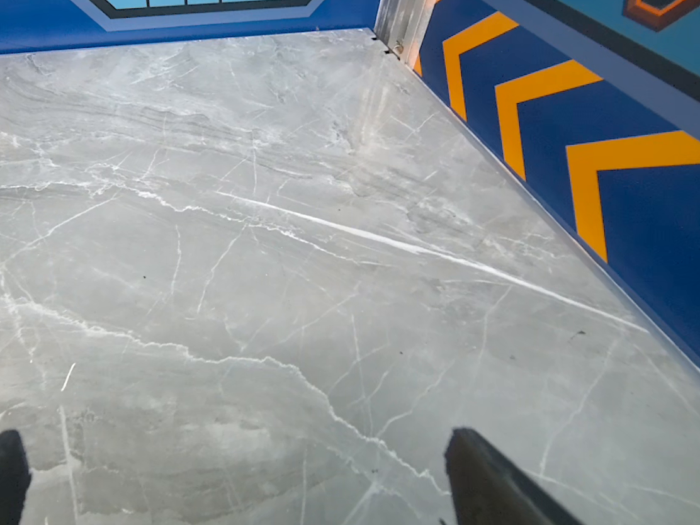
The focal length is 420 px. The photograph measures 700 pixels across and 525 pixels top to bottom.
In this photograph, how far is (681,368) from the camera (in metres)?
0.25

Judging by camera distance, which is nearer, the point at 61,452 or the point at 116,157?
the point at 61,452

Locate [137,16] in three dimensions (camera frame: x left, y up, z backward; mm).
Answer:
(203, 224, -353)

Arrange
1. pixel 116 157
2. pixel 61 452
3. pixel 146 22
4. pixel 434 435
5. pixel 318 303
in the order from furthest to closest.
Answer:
pixel 146 22 > pixel 116 157 > pixel 318 303 > pixel 434 435 > pixel 61 452

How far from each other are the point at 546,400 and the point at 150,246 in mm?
197

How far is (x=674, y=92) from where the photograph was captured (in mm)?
295

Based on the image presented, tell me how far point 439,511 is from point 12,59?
41.2cm

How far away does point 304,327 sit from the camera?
21.1cm

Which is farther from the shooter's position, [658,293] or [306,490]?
[658,293]

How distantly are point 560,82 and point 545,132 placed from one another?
0.04m

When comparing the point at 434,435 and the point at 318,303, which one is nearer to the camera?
the point at 434,435

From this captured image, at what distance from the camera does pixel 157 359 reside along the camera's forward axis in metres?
0.18

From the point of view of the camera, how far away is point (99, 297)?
0.19 metres

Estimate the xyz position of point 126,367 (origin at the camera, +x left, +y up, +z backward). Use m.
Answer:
(0.098, -0.044, -0.175)

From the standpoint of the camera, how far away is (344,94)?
1.129ft

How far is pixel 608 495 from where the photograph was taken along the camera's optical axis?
0.20 m

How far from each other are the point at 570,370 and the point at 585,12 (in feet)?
0.76

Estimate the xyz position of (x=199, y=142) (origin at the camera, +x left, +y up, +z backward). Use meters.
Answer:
(0.105, 0.078, -0.274)

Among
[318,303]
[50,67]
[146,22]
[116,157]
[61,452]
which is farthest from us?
[146,22]

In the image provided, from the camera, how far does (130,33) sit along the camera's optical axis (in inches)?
14.22

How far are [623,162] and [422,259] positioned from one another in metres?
0.17

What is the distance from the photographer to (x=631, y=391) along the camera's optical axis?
23.6cm

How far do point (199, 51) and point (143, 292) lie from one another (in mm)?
246
